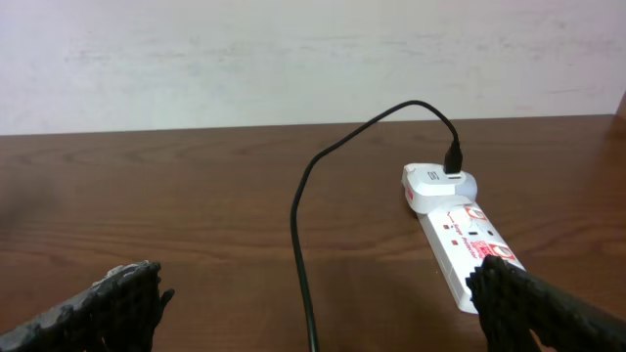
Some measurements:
Q1. Give me the range from the camera to pixel (169, 144). I need it in centimeters.
A1. ~58 centimeters

Q2. Give me the range from the camera to pixel (474, 148). I need it in centimeters.
A2. ~50 centimeters

Q3. Give me the range from the camera to pixel (285, 54). I need it in centimeters.
A3. ~55 centimeters

Q4. Give me the range from the camera to pixel (18, 105). I need it in centimeters.
A4. ~60 centimeters

Q5. Give me the range from the camera to pixel (79, 193). I need it in centimeters.
A5. ~46 centimeters

